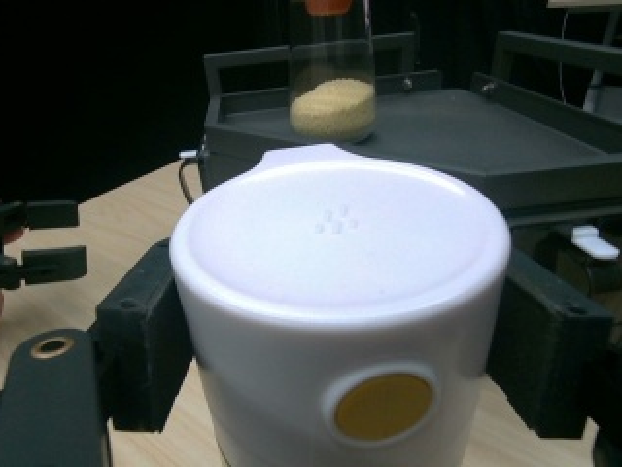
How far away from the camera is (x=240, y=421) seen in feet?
0.24

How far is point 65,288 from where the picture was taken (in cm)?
40.9

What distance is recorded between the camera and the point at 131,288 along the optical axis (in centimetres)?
7.3

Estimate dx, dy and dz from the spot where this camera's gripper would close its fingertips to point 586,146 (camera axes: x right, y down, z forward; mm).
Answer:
(189, -67, 191)

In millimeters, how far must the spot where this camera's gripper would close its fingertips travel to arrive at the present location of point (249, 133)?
197

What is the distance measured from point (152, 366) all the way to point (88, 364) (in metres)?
0.01

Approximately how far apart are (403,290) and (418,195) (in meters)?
0.03

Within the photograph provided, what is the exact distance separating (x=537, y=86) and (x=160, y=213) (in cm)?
209.9

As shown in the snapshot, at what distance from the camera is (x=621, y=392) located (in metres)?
0.06

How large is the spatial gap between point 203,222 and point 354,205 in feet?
0.10

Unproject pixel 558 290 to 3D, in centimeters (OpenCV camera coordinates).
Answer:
(4.3, 1.0, 7.5)

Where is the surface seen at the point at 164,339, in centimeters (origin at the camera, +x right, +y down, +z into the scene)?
(-2.6, 1.9, 7.4)

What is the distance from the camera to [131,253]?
46.3 centimetres

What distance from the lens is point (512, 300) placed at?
0.262 ft

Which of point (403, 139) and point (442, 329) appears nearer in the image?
point (442, 329)

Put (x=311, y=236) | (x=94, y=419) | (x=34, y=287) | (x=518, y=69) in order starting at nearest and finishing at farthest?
(x=94, y=419), (x=311, y=236), (x=34, y=287), (x=518, y=69)

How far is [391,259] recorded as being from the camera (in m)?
0.07

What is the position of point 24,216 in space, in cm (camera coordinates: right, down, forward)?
(-25.3, -1.5, 35.9)

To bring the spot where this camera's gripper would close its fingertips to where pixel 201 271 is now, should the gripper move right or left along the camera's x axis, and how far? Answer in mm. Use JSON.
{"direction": "left", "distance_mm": 21}

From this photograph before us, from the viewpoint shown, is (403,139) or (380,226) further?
(403,139)

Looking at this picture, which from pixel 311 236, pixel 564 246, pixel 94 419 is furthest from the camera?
pixel 564 246

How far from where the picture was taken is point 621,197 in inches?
9.11

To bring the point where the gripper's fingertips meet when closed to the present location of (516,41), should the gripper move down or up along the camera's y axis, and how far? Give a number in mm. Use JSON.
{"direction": "up", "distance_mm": 172}

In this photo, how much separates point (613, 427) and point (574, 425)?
1.0cm

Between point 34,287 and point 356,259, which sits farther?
point 34,287

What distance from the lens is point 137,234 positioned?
501 mm

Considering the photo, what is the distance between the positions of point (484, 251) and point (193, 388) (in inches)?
11.21
